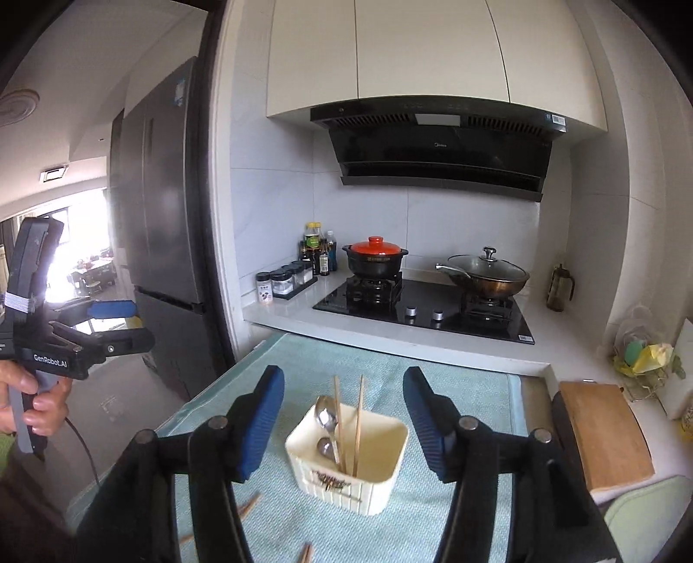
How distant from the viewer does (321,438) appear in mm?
421

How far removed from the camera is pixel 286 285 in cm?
102.5

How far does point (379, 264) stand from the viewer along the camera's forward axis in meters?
0.95

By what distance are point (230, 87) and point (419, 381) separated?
39.80 inches

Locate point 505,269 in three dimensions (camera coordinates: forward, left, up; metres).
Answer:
(0.799, -0.566, 0.107)

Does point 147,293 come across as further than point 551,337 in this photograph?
Yes

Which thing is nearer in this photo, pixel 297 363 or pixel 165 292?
pixel 297 363

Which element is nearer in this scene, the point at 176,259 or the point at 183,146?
the point at 183,146

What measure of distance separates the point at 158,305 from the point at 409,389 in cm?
146.5

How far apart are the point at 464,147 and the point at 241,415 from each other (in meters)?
1.07

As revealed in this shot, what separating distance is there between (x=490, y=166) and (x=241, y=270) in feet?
3.37

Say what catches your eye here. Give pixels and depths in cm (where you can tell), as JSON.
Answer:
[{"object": "dark fridge", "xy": [160, 242], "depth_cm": 98.6}, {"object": "cream utensil holder", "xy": [349, 454]}]

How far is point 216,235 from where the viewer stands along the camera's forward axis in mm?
793

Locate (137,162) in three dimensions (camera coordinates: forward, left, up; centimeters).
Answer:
(90.4, 103.3, 69.4)

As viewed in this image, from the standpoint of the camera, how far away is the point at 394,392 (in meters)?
0.62

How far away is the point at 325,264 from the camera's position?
50.37 inches

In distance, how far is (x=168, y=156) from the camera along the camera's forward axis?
2.606ft

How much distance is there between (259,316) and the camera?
93.3 cm
